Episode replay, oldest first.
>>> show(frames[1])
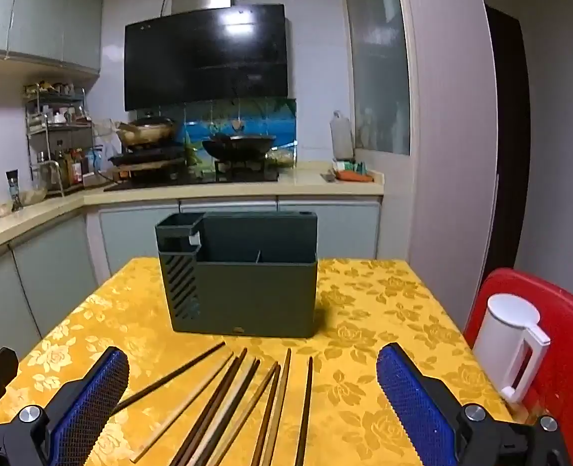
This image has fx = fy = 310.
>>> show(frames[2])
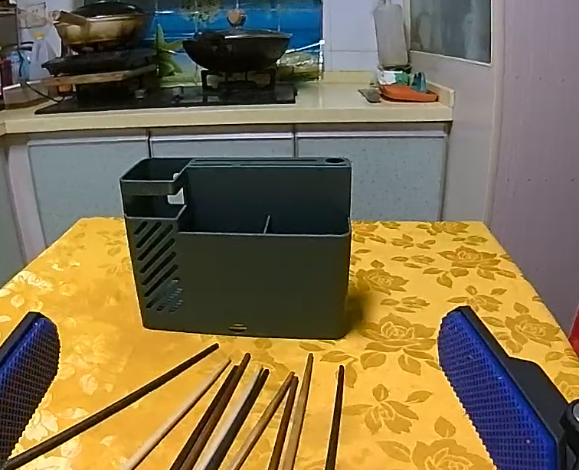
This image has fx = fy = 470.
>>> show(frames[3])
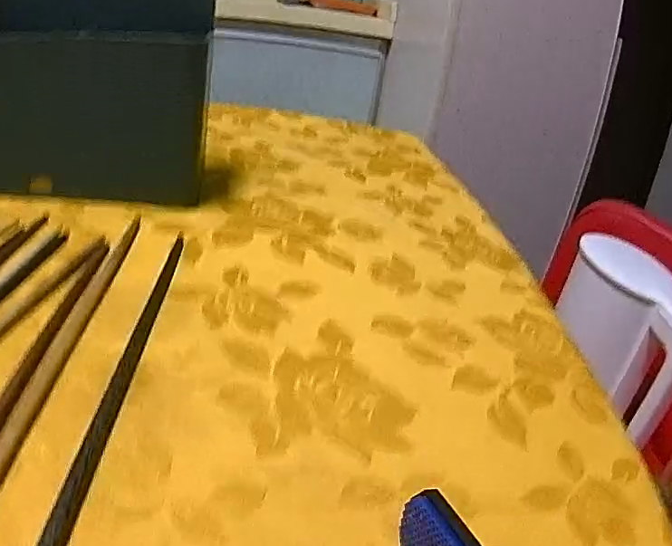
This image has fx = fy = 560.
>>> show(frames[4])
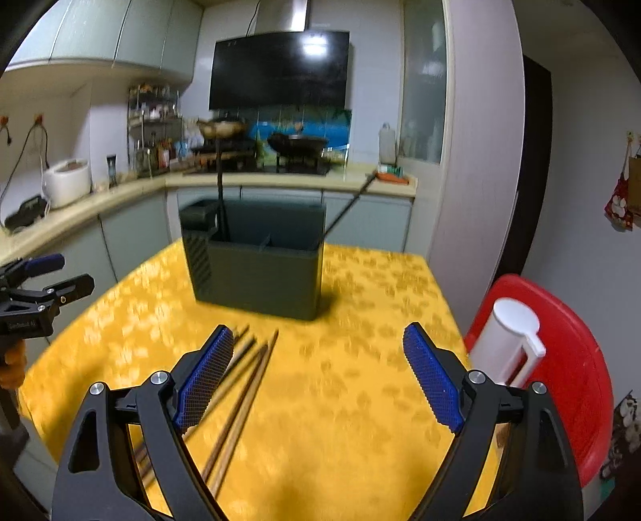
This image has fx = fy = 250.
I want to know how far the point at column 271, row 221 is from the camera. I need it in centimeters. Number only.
34.1

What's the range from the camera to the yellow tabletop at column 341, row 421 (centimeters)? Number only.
22.1

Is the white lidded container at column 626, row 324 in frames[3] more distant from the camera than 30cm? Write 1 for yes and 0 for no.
1

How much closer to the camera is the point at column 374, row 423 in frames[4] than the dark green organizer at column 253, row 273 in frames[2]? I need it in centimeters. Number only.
21.6

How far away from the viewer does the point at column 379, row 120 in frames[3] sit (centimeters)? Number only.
107.7

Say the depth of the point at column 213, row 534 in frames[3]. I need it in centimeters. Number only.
15.9

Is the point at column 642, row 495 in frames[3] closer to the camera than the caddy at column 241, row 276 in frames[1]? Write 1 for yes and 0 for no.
1

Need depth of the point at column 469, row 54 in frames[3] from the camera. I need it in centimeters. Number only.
79.6

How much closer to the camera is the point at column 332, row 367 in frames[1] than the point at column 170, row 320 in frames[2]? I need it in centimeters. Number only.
10.9

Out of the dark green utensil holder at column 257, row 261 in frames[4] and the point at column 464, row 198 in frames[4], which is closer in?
dark green utensil holder at column 257, row 261 in frames[4]

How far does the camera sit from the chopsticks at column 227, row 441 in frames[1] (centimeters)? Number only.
24.2

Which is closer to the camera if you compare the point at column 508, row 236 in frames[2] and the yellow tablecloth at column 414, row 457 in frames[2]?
yellow tablecloth at column 414, row 457 in frames[2]

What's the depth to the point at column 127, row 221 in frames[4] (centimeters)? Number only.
81.4

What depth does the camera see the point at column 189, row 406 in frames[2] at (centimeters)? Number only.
36.9

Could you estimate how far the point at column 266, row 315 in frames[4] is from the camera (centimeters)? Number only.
36.8

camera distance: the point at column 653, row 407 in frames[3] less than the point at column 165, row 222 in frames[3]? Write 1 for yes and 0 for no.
0

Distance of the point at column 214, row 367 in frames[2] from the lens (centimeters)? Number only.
42.0

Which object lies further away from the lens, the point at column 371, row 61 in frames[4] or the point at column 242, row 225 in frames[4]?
point at column 371, row 61 in frames[4]

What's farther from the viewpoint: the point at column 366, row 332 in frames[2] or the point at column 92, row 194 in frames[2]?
point at column 92, row 194 in frames[2]

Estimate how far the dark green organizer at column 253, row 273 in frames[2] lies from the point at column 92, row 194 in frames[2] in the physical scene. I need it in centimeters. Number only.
91.3

